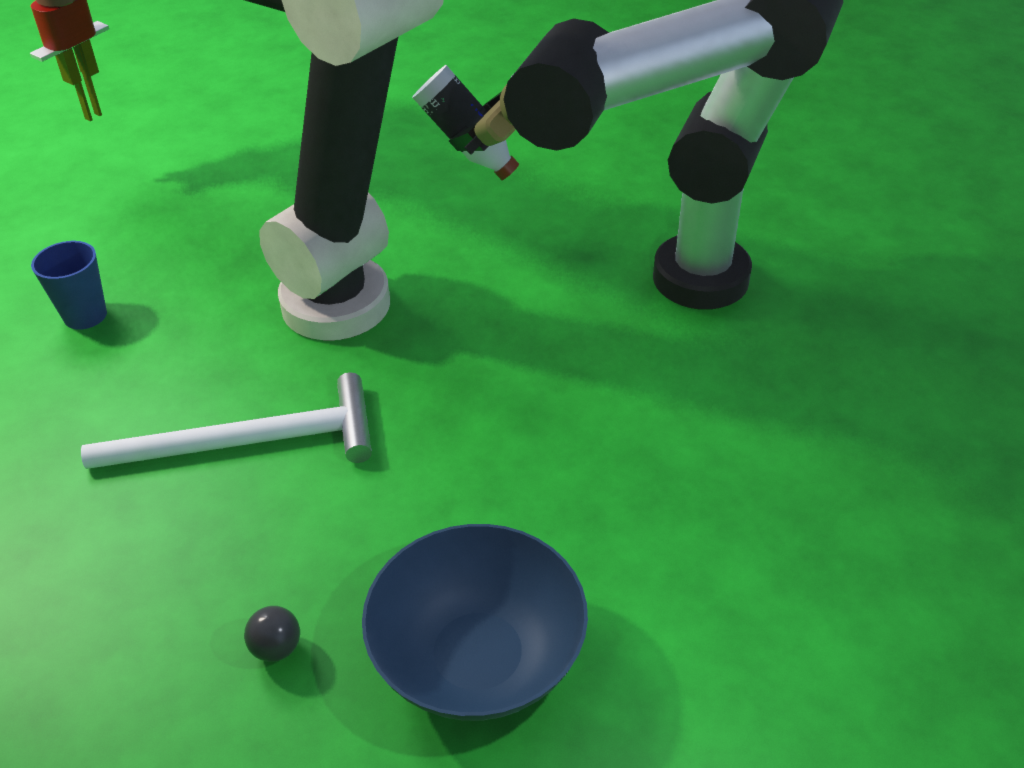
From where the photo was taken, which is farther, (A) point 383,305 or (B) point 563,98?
(A) point 383,305

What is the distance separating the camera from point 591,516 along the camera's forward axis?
3.433 feet

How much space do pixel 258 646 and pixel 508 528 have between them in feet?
0.780

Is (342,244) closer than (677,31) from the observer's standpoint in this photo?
No

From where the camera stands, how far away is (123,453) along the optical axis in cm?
109.0

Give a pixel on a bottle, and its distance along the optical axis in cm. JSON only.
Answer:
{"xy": [460, 116], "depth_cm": 125.4}

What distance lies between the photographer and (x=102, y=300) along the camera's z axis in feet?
4.140

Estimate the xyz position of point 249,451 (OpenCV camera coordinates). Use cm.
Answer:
(-27.5, 7.1, 111.7)

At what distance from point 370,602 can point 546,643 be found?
157 millimetres

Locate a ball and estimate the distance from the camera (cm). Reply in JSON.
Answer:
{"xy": [272, 633], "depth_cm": 90.5}

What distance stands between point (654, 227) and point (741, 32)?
40.1cm

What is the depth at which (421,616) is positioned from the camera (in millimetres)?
952

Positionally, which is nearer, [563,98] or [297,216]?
[563,98]

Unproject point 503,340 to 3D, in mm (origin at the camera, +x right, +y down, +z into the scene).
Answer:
(-10, -50, 1236)

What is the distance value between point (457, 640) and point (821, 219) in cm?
78.0

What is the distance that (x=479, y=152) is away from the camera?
4.174 ft

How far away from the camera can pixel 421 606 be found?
95.6 centimetres

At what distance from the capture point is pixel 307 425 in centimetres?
111.4

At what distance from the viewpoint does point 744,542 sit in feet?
3.347
